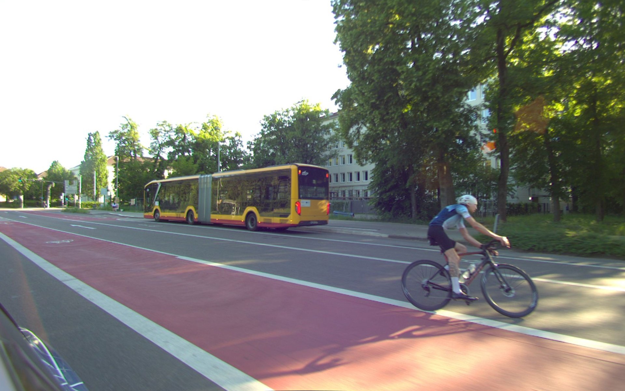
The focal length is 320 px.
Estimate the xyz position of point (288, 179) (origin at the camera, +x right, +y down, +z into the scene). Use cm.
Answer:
(-89, -70, 1530)

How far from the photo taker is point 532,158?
2409 centimetres

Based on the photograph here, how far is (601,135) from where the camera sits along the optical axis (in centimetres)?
2352

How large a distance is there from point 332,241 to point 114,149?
64.1 metres

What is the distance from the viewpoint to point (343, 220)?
23331mm

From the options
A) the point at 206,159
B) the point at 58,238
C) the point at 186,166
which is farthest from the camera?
the point at 206,159

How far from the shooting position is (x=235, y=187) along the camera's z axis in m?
18.1

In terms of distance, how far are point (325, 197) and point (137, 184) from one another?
5069cm

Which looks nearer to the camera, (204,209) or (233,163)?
(204,209)

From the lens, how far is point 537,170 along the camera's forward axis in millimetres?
25206

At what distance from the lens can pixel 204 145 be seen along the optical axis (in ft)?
182

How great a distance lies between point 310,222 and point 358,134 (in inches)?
440

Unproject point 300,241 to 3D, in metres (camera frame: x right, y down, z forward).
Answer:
(-0.26, 1.80, 12.76)

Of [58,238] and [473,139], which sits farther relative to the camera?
[473,139]

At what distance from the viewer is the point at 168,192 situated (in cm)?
2816

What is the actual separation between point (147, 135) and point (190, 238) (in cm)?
6397

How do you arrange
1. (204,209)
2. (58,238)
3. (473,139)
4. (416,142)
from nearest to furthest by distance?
1. (58,238)
2. (473,139)
3. (416,142)
4. (204,209)

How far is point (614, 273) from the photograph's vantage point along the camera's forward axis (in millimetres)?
7001

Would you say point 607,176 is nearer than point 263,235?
No

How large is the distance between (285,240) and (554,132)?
2573 centimetres

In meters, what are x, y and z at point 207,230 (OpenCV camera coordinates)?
(-5.50, 1.94, 17.87)

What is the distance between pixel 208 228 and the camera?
19.7 meters

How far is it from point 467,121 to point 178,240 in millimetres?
14561
